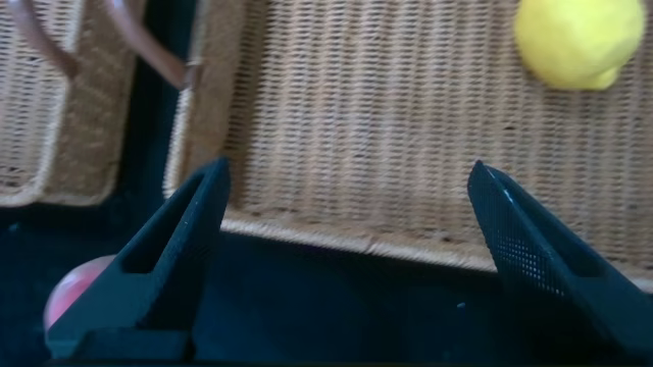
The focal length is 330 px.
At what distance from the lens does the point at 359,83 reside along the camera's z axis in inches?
10.69

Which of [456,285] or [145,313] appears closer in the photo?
[145,313]

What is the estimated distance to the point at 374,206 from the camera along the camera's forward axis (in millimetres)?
263

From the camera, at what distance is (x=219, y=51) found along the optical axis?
0.789 ft

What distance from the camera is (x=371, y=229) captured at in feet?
0.845

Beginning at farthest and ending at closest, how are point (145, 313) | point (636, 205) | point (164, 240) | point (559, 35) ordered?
point (636, 205)
point (559, 35)
point (164, 240)
point (145, 313)

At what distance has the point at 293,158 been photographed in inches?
10.66

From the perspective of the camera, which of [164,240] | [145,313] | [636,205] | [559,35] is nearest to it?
[145,313]

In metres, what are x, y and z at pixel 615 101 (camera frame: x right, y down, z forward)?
(0.228, -0.067, 0.257)

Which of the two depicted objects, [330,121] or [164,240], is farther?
[330,121]

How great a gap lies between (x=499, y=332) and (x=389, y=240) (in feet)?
0.416

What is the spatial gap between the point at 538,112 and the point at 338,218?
179 millimetres

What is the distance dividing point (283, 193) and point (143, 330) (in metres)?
0.209

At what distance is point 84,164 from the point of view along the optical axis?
0.814 feet

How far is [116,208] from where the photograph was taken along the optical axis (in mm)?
284

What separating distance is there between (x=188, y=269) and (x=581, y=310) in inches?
3.69

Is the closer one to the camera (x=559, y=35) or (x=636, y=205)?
(x=559, y=35)

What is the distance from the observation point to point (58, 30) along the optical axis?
29.3cm

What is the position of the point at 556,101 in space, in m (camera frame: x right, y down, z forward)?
(0.183, -0.067, 0.259)

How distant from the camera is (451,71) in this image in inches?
10.50

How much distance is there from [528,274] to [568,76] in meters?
0.191

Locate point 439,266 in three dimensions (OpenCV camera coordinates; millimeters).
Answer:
(91, 63, 260)

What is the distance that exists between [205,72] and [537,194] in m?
0.262
